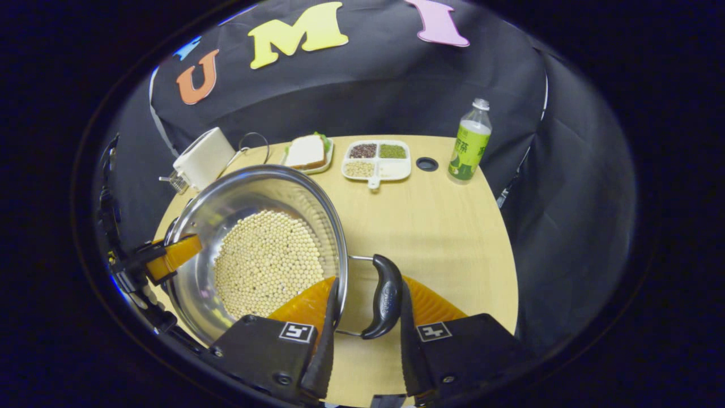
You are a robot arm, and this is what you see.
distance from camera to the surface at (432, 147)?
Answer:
45.8 cm
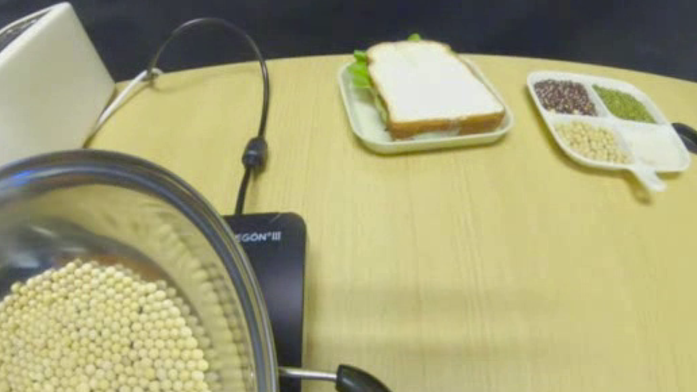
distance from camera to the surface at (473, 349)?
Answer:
25.1 cm
